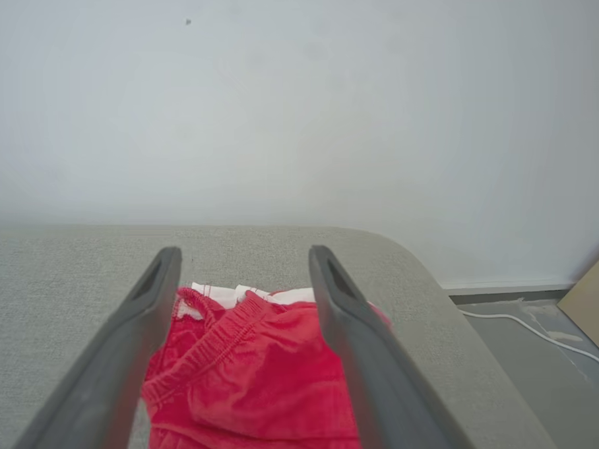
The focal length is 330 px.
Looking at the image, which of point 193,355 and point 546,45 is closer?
point 193,355

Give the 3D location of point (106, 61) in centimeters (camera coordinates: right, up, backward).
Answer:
(-21.4, 18.2, -34.8)

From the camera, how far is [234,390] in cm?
15.3

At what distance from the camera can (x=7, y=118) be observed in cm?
35.6

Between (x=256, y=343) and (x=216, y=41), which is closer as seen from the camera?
(x=256, y=343)

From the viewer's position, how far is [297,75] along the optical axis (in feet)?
1.276

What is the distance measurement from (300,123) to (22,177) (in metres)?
0.376

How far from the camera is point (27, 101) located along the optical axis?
35.2 cm

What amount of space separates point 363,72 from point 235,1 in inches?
6.20

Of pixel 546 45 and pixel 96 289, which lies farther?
pixel 546 45

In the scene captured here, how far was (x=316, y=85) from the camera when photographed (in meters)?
0.398

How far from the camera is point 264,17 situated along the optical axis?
13.94 inches

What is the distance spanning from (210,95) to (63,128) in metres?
0.189

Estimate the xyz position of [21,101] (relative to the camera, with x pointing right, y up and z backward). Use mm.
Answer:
(-327, 148, -351)

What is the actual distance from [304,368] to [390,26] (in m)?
0.368

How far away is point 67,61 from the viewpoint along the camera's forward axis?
34.1 cm

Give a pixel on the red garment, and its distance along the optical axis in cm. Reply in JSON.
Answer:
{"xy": [243, 380], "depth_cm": 15.4}

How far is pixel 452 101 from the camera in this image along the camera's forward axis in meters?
0.428
